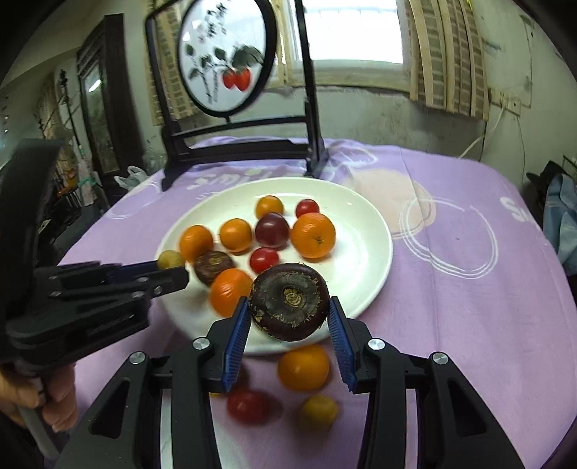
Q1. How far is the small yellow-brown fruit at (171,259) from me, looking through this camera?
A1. about 0.17 m

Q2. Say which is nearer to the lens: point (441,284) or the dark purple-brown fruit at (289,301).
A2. the dark purple-brown fruit at (289,301)

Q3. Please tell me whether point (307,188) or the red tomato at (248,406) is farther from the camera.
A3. point (307,188)

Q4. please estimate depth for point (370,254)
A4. about 0.21 m

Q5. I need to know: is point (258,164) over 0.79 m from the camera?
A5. no

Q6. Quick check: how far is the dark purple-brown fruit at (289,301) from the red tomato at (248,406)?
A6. about 0.08 m

